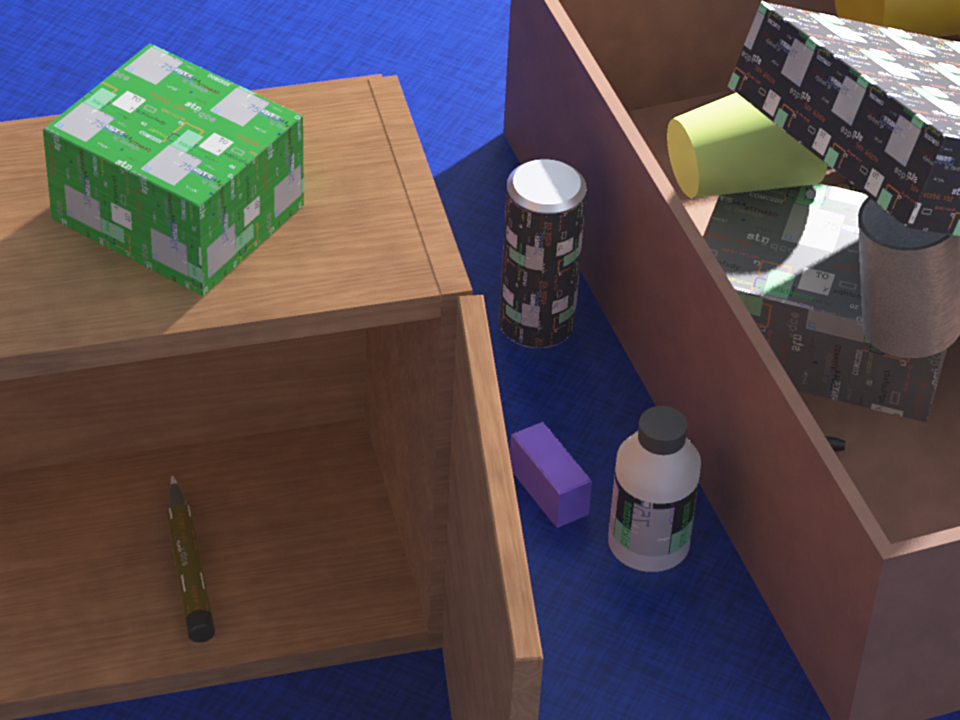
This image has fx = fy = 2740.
Which of the marker @ <189, 567> and the box @ <175, 168> is the camera farther from?
the marker

Estimate the camera's range to the bottle @ <654, 493>. In metres, please.
1.71 m

What's the camera's distance to the cup @ <736, 151>, in metres?
1.85 m

what is distance of the surface at <493, 91> to the camera
In metres, please.
2.09 m

